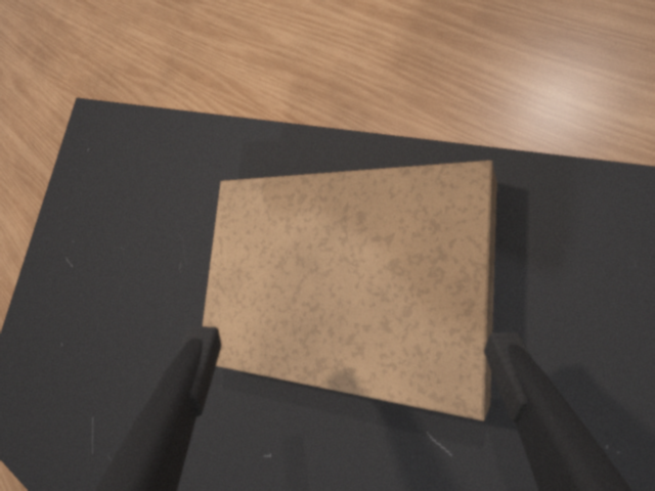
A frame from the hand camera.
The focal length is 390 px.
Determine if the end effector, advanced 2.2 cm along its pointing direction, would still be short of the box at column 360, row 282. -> Yes
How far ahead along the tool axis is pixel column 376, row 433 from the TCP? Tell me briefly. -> Pixel column 376, row 433 is 1.5 cm ahead.
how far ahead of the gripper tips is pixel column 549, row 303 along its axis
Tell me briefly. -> Roughly 3.4 cm ahead of the tips.
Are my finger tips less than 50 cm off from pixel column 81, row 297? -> Yes
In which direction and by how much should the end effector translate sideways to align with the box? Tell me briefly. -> Looks like 0.6 cm right.
